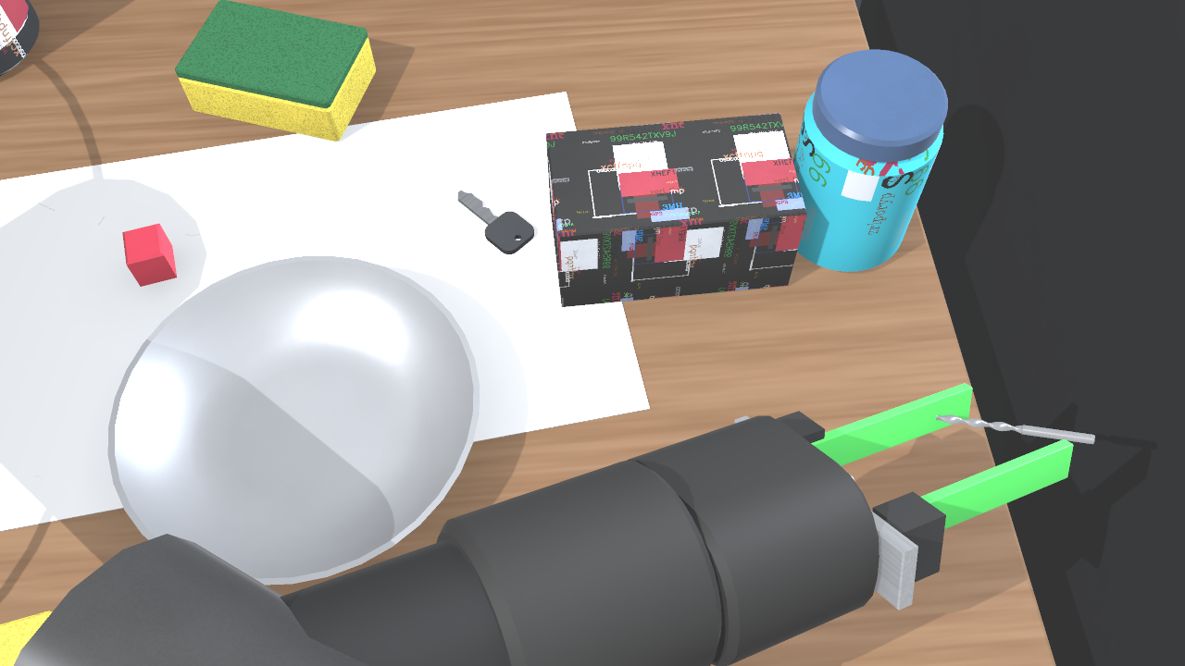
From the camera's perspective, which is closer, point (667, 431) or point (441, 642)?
point (441, 642)

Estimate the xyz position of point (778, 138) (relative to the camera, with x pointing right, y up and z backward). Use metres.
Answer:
(0.095, 0.099, -0.556)

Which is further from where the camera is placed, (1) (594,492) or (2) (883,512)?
(2) (883,512)

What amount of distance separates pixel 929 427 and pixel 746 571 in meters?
0.131

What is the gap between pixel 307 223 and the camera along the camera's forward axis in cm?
61.0

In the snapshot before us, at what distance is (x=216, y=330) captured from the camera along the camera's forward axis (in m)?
0.553

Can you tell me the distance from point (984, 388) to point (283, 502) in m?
0.403

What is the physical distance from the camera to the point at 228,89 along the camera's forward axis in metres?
0.625

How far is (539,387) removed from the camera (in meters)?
0.555

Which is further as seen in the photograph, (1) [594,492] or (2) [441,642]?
(1) [594,492]

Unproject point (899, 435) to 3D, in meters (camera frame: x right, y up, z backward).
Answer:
(0.111, -0.037, -0.393)

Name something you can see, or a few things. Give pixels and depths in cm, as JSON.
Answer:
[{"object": "block", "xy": [149, 254], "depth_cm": 57.0}, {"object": "key", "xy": [500, 226], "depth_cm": 60.4}]

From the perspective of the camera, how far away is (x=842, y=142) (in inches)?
20.13

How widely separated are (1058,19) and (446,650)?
42.6cm

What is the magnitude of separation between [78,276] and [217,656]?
1.315 feet

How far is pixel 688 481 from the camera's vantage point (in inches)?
12.72

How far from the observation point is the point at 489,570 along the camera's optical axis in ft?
0.933

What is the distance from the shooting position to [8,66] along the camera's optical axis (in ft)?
2.174
